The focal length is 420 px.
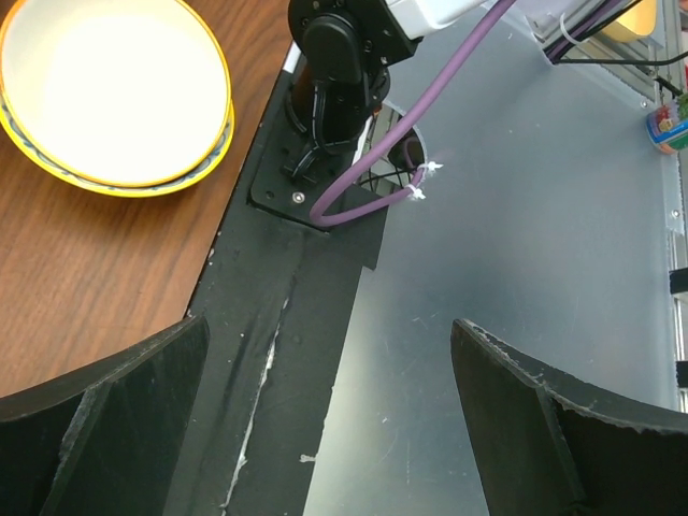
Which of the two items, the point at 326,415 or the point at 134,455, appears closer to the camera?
the point at 134,455

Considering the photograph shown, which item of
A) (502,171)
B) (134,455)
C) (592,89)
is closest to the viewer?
(134,455)

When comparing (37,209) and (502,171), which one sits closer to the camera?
(37,209)

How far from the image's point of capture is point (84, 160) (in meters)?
0.221

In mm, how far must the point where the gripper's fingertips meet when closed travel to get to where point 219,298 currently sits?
158

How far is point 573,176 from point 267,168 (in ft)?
1.163

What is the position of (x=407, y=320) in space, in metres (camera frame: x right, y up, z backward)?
(0.046, -0.048, -0.336)

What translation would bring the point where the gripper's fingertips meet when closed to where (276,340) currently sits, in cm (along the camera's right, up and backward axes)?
(-4.3, -3.0, -14.2)

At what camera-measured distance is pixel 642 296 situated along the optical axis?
1.525ft

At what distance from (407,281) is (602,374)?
0.755 ft

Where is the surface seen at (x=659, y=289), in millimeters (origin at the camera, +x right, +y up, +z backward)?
(358, -33, -481)

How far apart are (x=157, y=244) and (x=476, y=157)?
12.01 inches

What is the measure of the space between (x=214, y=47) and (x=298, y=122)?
0.319 feet

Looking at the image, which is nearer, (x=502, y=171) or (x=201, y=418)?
(x=201, y=418)

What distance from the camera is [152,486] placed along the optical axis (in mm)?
107

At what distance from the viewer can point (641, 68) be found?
60.9 centimetres

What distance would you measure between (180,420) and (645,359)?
48.3cm

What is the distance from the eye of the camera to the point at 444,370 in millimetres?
338

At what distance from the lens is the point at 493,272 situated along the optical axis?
1.269 ft

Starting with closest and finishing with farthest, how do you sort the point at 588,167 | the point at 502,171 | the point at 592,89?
the point at 502,171
the point at 588,167
the point at 592,89

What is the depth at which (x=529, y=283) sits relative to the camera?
0.401 metres

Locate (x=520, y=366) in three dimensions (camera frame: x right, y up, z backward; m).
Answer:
(0.041, -0.025, -0.100)

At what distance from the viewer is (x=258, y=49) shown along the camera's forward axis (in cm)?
35.4

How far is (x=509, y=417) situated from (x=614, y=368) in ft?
1.311

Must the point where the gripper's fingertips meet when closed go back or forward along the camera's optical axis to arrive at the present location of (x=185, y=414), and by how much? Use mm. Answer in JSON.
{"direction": "back", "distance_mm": 20}

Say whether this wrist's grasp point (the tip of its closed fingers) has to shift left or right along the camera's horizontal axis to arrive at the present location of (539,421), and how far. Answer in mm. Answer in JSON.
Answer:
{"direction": "right", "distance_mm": 45}

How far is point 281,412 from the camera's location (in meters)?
0.278
